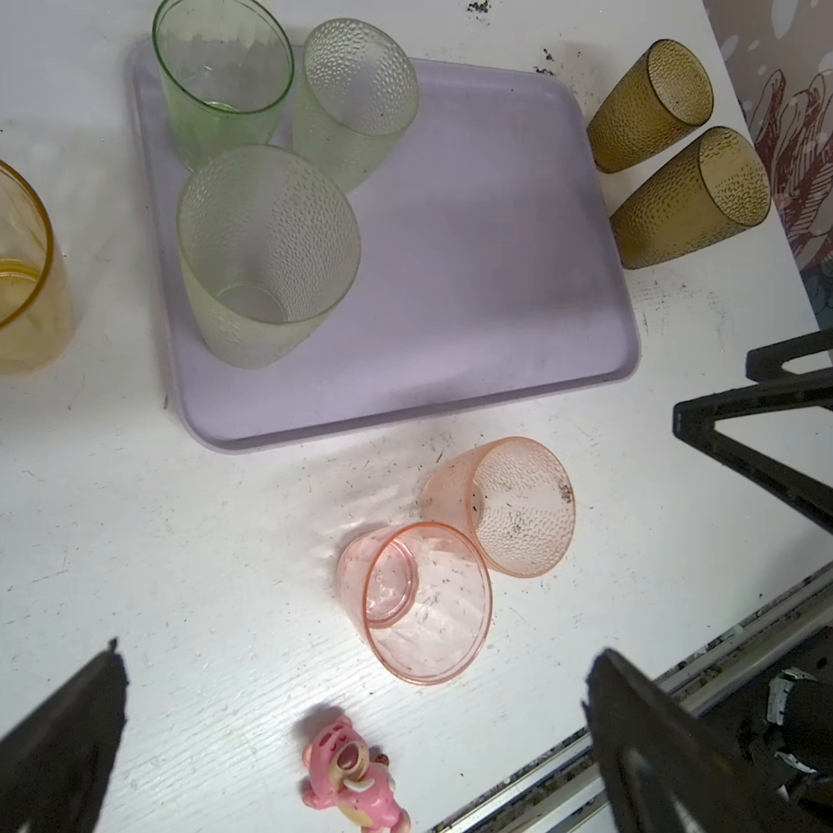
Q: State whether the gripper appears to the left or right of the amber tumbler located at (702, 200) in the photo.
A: left
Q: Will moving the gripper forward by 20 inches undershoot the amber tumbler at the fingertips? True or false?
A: false
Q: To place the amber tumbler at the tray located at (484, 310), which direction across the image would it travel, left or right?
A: left
